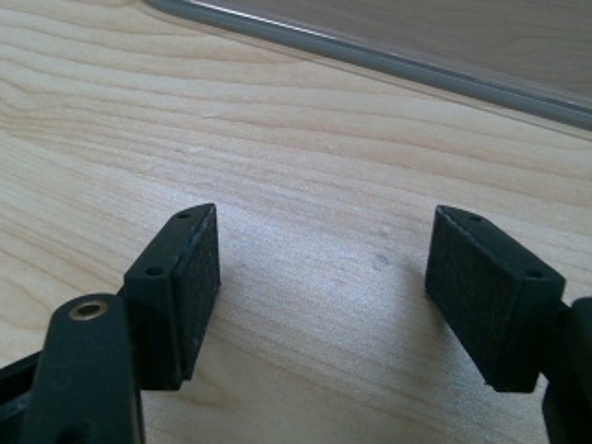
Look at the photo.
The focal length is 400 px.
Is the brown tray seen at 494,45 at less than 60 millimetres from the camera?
no

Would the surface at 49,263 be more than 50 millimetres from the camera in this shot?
yes

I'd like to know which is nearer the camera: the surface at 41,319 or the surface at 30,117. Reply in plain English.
The surface at 41,319 is in front.

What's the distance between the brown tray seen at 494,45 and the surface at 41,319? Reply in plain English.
Best guess: 175 millimetres.

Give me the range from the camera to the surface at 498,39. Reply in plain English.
Around 154 millimetres.

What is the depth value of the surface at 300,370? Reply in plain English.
96 millimetres.

